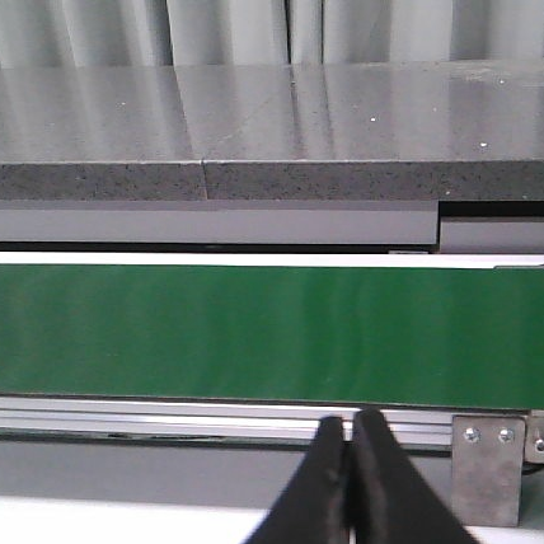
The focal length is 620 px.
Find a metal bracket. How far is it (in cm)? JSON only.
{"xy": [486, 441], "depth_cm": 29.4}
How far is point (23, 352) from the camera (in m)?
0.349
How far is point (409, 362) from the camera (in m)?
0.328
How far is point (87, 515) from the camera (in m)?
0.335
